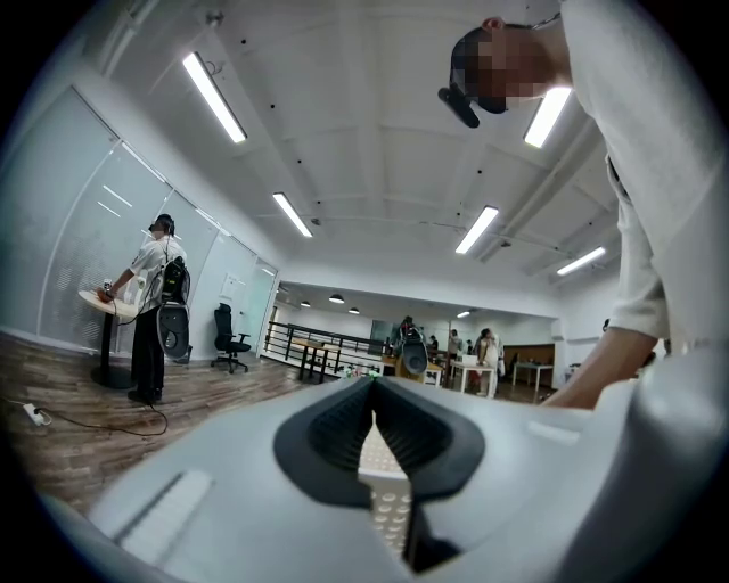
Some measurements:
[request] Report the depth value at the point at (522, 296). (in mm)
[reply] 3557
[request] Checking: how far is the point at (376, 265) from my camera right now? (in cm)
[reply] 411.7
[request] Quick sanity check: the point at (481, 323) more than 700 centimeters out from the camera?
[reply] No.
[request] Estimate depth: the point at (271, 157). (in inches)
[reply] 88.2
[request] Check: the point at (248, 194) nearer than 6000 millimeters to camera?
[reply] Yes.
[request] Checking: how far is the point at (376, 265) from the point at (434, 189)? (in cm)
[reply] 210.7
